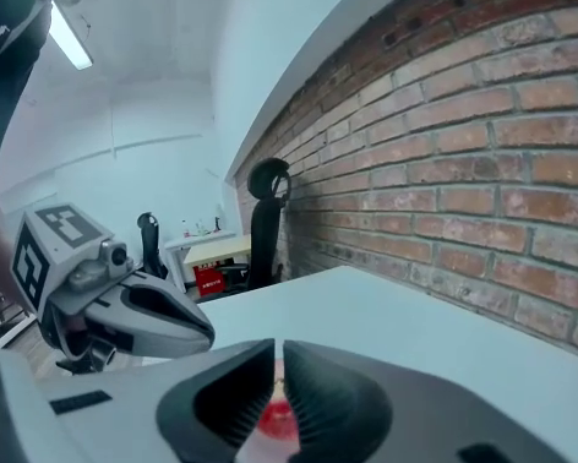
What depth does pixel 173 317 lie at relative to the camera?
0.128 meters

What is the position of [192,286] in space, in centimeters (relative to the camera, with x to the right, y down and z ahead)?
(-123.7, 68.1, 213.3)

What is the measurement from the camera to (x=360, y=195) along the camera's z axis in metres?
0.536

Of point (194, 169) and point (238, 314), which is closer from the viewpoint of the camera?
point (238, 314)

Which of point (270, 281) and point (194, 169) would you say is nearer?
point (270, 281)

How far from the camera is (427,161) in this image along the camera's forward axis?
13.15 inches

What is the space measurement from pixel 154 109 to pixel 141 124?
0.261m

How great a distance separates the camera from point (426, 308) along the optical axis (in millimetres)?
319

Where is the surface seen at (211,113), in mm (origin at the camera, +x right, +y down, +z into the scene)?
(-1033, -1622, 2205)

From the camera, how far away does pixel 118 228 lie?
179.6 cm

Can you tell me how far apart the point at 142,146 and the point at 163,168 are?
0.416m

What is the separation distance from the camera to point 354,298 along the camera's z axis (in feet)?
1.343

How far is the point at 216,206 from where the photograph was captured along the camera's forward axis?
232.2 centimetres

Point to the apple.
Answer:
[279, 419]

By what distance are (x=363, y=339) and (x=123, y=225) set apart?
2.686 m

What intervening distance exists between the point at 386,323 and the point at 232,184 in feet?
7.689

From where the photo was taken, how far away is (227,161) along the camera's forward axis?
1.772m

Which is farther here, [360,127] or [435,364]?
[360,127]
